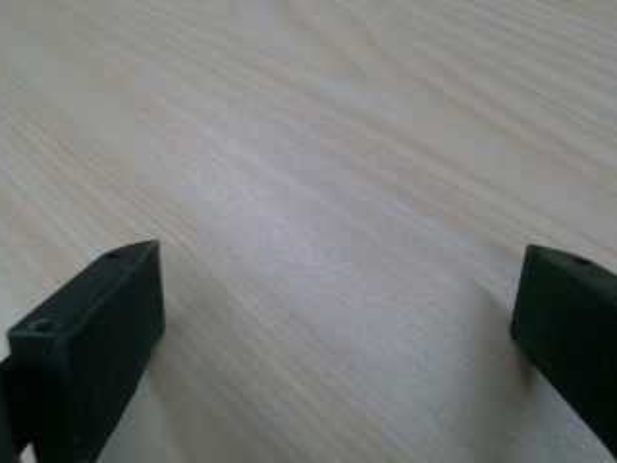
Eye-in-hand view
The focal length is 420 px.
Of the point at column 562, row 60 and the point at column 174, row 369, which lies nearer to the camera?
That would be the point at column 174, row 369.
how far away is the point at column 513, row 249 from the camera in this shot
The camera is 11.3 cm from the point at column 513, row 249.
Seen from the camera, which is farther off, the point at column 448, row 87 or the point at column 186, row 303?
The more distant is the point at column 448, row 87.
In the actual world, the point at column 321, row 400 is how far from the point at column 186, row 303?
The distance is about 4.0 cm.
